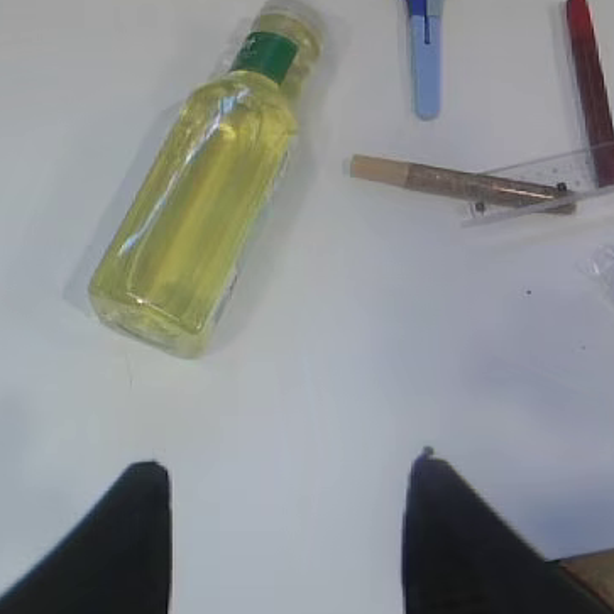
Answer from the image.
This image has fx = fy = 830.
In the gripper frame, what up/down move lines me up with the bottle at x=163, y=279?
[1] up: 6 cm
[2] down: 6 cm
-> 2
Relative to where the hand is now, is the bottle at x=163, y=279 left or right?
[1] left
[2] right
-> 1
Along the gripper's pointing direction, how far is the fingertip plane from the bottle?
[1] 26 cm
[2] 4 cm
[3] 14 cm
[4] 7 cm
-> 1
